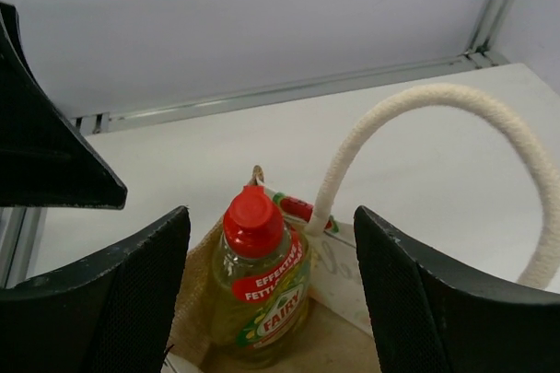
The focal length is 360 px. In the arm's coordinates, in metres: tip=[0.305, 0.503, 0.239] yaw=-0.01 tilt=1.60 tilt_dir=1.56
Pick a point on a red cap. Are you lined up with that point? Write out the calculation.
Red cap: at (253, 222)
Going straight down, the gripper lands at: (271, 261)
Gap right in the picture ≈ -0.008 m
Gap up in the picture ≈ 0.006 m
Picture right, in the arm's axes = (cos(yaw), sin(yaw)) = (cos(-0.01), sin(-0.01)) = (1.000, -0.010)
Picture up, in the arm's axes = (-sin(yaw), cos(yaw)) = (0.010, 1.000)
Move = gap right * picture right + gap up * picture up = -0.008 * (1.000, -0.010) + 0.006 * (0.010, 1.000) = (-0.008, 0.006) m
Goal = tip + move = (0.305, 0.503) + (-0.008, 0.006) = (0.297, 0.509) m
Distance to move = sqrt((-0.008)^2 + 0.006^2) = 0.010 m
Lined up (within 0.02 m)? 0.010 < 0.02, so yes
